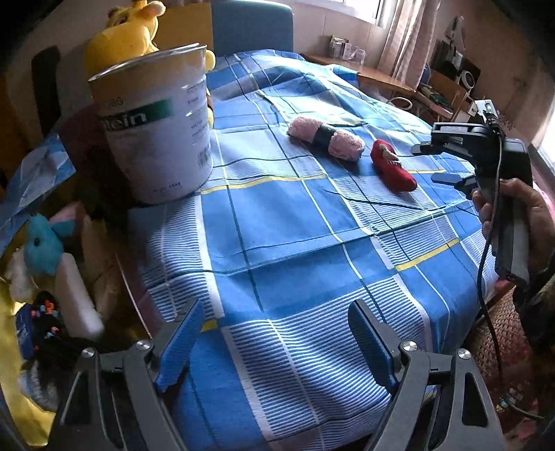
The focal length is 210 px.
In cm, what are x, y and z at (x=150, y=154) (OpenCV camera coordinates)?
(-12.1, -8.5, 16.8)

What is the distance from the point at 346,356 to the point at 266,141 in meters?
0.308

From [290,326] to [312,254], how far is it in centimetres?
7.3

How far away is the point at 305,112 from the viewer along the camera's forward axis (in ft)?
1.254

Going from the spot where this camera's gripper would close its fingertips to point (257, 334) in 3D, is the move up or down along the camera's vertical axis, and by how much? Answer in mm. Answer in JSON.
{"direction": "down", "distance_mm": 36}

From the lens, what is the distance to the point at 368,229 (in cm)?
22.9

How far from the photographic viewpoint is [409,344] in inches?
2.68

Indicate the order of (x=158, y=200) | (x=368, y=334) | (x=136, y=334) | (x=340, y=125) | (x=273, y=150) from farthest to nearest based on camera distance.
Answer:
(x=340, y=125), (x=273, y=150), (x=158, y=200), (x=136, y=334), (x=368, y=334)

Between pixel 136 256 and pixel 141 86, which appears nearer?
pixel 141 86

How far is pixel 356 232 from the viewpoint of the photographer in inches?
8.84

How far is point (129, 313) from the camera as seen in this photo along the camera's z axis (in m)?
0.149

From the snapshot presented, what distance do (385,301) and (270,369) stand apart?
0.119m

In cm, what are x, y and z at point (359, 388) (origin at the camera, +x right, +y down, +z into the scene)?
(6.7, 11.7, 13.1)

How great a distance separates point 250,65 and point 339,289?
0.677 metres

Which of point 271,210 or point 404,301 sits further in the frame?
point 271,210

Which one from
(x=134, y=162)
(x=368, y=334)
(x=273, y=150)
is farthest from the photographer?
(x=273, y=150)

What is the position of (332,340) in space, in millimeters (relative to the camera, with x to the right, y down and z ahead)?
(46, 80, 157)

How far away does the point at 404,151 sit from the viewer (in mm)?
358

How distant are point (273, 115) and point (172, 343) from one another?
0.411 meters

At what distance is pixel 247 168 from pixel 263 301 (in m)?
0.176

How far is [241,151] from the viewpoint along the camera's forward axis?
11.26 inches

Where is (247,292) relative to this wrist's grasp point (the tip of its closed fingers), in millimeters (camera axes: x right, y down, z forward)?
(-23, 8, 45)

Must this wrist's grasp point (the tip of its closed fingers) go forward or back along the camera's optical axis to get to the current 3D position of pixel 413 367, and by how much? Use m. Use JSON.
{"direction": "back", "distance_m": 0.077}

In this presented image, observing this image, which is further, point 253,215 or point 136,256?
point 253,215

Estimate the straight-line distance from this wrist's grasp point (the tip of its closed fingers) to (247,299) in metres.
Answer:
0.048

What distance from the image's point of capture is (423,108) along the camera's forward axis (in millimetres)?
1129

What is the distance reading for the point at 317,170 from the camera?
0.280 meters
